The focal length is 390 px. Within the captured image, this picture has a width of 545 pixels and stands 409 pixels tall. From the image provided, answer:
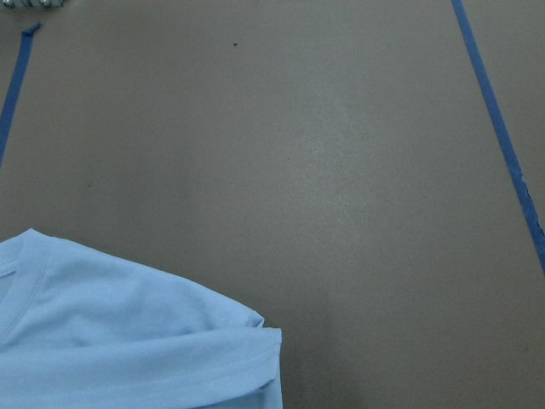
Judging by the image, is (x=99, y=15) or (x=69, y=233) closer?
(x=69, y=233)

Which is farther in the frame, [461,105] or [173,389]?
[461,105]

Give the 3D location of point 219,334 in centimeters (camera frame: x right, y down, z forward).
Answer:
(-3.5, 8.4, 25.2)

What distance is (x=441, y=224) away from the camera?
289 millimetres

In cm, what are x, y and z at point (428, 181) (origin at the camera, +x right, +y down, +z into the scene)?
(11.9, -1.7, 30.3)

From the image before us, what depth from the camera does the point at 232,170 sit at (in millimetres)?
304

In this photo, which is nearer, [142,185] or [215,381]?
[215,381]

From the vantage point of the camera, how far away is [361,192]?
0.978 ft

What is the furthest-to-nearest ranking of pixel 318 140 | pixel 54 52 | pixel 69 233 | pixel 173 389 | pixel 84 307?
pixel 54 52 > pixel 318 140 > pixel 69 233 > pixel 84 307 > pixel 173 389

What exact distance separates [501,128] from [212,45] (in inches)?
10.18

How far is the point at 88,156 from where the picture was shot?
12.03 inches

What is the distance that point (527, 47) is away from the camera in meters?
0.363

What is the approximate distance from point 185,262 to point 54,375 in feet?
0.337

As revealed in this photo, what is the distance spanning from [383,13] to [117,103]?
0.854 feet

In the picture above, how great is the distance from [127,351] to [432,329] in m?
0.196

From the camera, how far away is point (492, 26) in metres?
0.372

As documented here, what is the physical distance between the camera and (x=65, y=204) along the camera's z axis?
0.289 metres

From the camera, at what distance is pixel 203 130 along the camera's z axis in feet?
1.042

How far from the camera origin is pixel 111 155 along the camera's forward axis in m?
0.306

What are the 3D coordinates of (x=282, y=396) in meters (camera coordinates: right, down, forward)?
(0.005, 0.118, 0.240)

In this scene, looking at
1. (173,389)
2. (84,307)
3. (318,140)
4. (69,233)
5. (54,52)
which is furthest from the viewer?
(54,52)

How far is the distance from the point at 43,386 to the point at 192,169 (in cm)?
17.0

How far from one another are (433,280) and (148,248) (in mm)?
199
